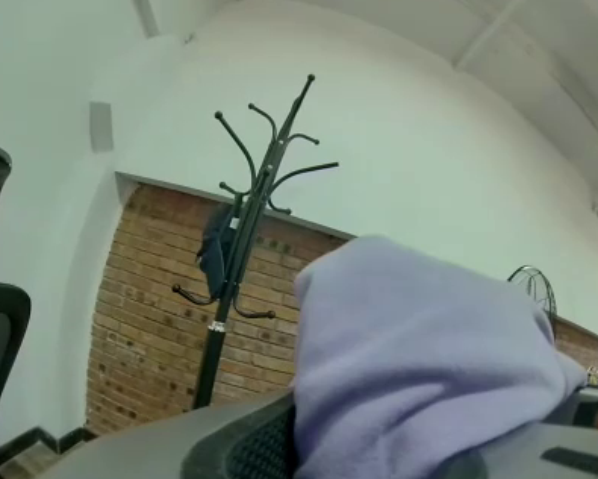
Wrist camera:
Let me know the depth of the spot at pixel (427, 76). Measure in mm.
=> About 1287 millimeters
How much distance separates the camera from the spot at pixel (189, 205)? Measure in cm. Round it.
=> About 108 centimeters
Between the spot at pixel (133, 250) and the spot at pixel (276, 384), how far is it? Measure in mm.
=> About 922 millimeters
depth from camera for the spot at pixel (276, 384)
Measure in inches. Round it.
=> About 35 inches
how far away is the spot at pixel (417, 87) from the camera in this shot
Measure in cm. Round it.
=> About 123 centimeters
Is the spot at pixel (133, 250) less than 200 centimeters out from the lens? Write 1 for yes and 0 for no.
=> 1
